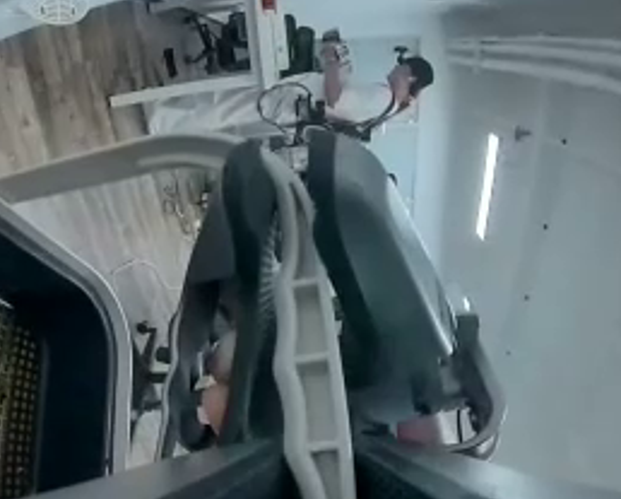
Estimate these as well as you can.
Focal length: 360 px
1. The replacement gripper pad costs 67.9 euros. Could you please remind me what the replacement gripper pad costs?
67.9 euros
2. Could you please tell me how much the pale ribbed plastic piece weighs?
I'm sorry, but its weight can't be told from a photo.
3. In this picture, how far from the camera is the point at (68, 109)?
4 ft
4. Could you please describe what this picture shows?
It shows a close view of dark gripper parts around a pale ribbed plastic piece, with a dark container at the left, and a person, wood-look flooring and white surfaces in the background.
5. How far away does the point at (379, 25) sit from the point where this was shot?
12 ft
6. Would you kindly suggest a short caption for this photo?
Gripper view in a bright room
